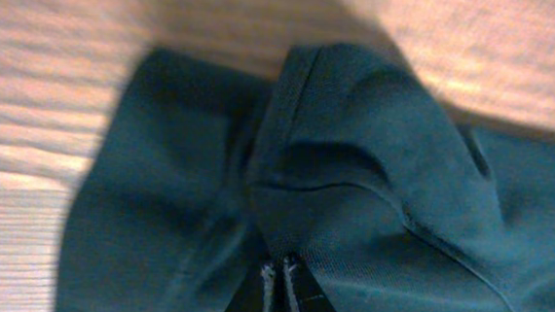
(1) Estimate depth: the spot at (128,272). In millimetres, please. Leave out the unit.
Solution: 149
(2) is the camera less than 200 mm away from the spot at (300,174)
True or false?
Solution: true
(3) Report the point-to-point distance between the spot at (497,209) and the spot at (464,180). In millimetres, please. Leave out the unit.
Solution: 30
